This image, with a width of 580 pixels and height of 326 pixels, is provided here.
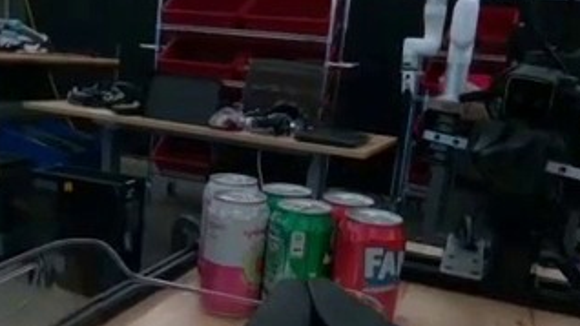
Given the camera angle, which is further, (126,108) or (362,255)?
(126,108)

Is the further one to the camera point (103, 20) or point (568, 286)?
point (103, 20)

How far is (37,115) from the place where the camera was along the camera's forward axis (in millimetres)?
3499

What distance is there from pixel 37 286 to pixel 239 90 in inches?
116.72

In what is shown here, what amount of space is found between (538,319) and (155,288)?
427 mm

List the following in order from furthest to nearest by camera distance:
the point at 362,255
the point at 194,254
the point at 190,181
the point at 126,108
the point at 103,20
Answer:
the point at 103,20 → the point at 190,181 → the point at 126,108 → the point at 194,254 → the point at 362,255

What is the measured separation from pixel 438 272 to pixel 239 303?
290 mm

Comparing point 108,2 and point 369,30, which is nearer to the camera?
point 369,30

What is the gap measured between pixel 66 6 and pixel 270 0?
1670mm

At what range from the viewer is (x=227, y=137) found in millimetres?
2513

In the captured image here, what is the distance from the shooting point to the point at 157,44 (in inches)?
144.08

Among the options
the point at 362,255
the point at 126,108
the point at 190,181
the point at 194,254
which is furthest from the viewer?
the point at 190,181

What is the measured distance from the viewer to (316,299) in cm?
9.5

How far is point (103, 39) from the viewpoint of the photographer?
13.419 ft

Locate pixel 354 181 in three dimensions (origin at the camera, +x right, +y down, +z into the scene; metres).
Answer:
(0.362, 0.109, 3.420)

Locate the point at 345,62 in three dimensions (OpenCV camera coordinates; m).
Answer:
(0.317, -0.583, 3.558)

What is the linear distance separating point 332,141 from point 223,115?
0.528m

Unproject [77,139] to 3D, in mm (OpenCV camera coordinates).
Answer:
(-1270, -141, 3455)

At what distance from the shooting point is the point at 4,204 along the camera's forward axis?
2.738 meters

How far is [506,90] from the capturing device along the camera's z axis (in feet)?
1.931

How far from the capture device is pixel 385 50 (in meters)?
3.581

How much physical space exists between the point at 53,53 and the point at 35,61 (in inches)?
11.59

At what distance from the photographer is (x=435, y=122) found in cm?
62.7
